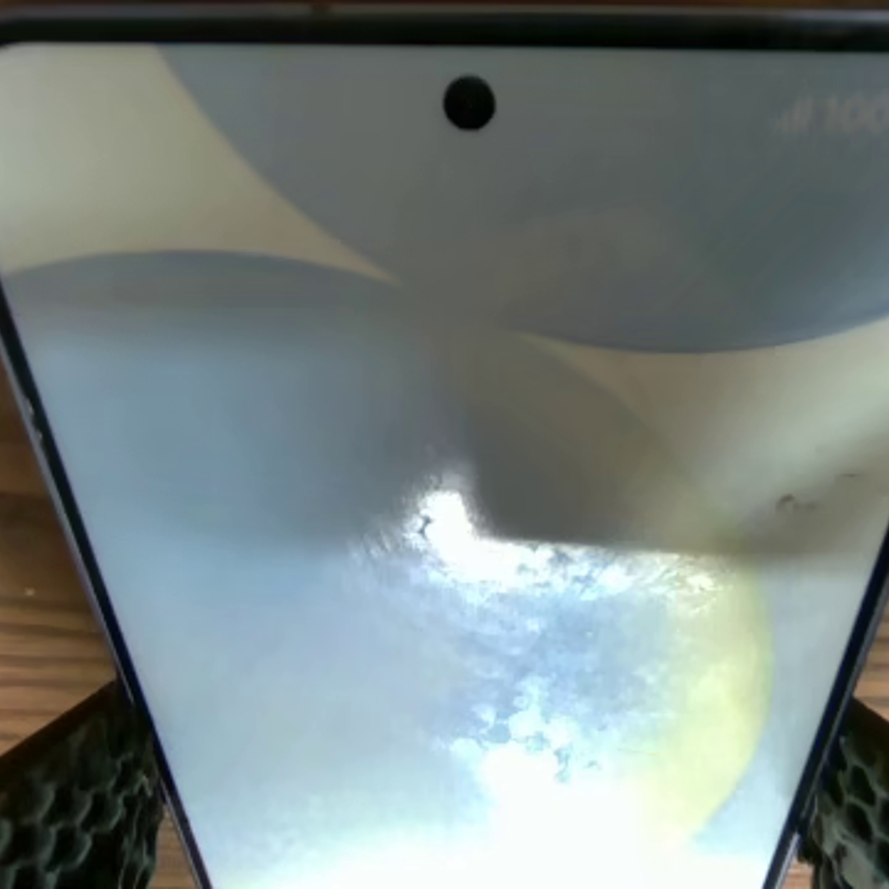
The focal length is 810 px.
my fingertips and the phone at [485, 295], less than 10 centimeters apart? Yes
